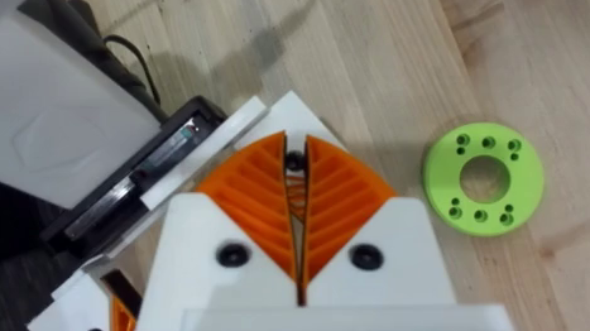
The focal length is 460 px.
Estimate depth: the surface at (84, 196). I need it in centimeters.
It's 21.1 cm away.
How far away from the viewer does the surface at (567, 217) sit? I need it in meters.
Somewhere near 0.382 m.
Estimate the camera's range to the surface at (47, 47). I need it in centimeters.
16.0 cm, roughly.
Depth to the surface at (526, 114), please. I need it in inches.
14.9 in, roughly.
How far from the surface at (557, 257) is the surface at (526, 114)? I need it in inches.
roughly 4.7 in
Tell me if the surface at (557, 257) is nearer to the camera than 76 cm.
yes
